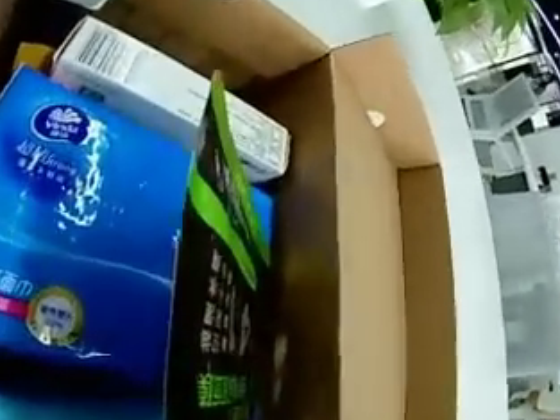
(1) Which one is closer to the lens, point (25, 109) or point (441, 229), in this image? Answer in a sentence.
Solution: Out of point (25, 109) and point (441, 229), closest to the camera is point (25, 109).
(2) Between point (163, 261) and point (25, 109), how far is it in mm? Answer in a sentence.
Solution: Measured in 3D, the distance from point (25, 109) to point (163, 261) is 76 mm.
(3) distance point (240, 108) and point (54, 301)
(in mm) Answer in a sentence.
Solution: The vector from point (240, 108) to point (54, 301) has a length of 117 mm.
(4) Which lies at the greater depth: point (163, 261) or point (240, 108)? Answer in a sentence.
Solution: Between point (163, 261) and point (240, 108), the greater distance from the camera belongs to point (240, 108).
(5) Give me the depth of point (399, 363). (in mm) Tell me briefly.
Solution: The image puts point (399, 363) at a depth of 227 mm.
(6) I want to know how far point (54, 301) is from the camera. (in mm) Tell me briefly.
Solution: The depth at point (54, 301) is 96 mm.
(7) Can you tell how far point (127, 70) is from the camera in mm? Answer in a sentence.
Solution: The estimated depth of point (127, 70) from the camera is 138 mm.
